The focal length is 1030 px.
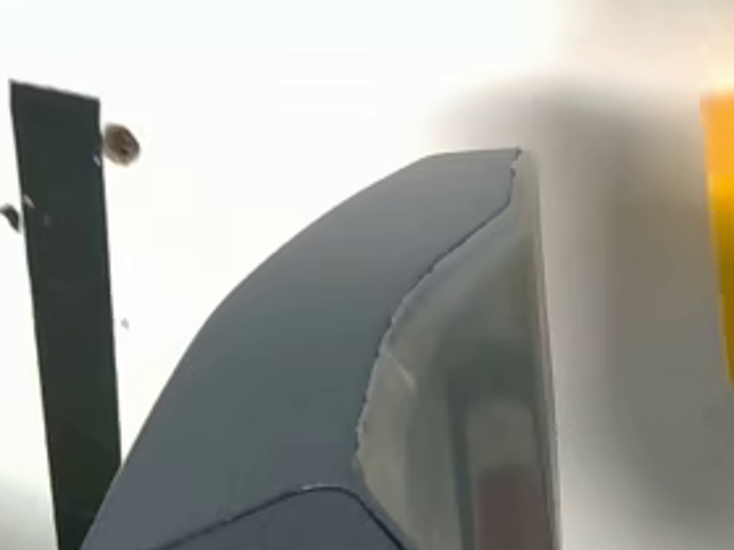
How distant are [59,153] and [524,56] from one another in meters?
0.103

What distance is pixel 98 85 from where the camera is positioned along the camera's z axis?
22.0cm

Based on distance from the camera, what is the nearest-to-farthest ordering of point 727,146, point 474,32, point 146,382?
point 727,146 < point 474,32 < point 146,382

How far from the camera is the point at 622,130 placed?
0.194 metres

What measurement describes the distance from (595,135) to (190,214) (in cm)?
9.0

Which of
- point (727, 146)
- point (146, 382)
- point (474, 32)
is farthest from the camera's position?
point (146, 382)

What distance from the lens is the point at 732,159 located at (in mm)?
161

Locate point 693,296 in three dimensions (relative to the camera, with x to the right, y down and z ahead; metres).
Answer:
(0.068, 0.004, 0.207)

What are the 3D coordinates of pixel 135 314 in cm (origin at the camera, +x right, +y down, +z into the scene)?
(-5.2, 0.9, 24.7)

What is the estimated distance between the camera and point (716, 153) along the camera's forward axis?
164 mm

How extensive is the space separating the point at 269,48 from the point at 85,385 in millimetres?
103

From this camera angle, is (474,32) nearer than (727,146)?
No

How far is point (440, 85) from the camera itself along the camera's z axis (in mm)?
200

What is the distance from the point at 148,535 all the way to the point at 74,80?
16.1 cm

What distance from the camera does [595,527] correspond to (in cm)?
24.3

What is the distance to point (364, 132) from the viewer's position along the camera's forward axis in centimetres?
20.9

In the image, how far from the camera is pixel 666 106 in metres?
0.189

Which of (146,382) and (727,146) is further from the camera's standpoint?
(146,382)

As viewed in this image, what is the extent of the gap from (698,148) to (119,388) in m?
0.149

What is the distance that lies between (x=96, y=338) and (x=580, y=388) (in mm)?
114

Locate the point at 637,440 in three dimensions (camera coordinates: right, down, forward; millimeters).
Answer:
(62, 38, 228)

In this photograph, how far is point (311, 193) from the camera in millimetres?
219
